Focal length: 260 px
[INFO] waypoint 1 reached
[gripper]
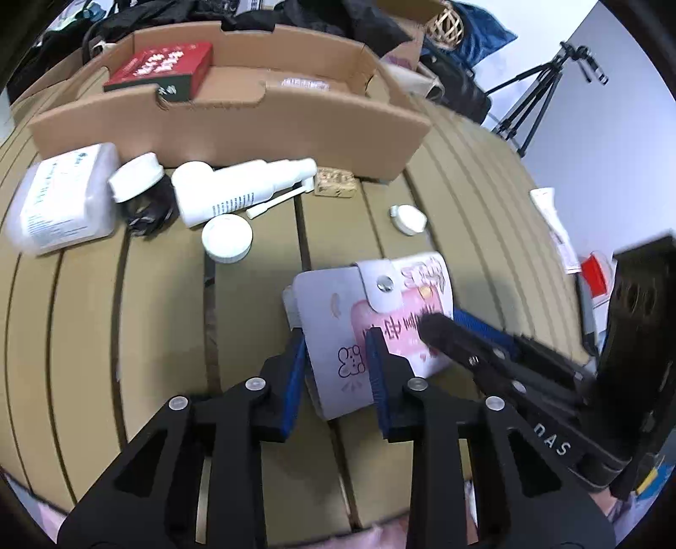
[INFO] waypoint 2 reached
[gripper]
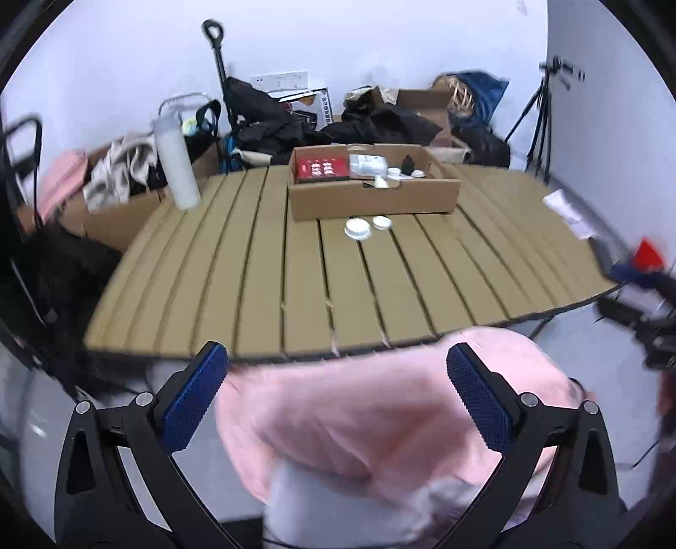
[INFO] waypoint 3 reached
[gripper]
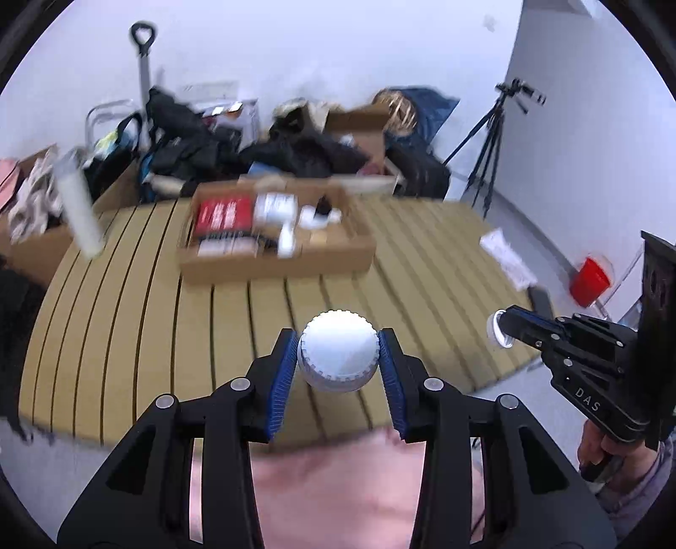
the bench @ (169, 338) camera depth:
11.8 inches.
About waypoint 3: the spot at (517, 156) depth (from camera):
75.0 inches.
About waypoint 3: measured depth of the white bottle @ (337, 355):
4.3 inches.
